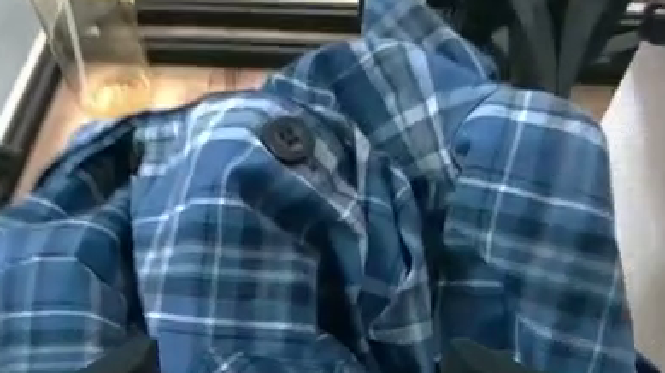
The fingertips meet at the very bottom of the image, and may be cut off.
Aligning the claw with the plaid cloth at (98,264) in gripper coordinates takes 7.8 cm left and 2.4 cm down.
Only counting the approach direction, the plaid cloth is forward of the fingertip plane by 12.9 cm.
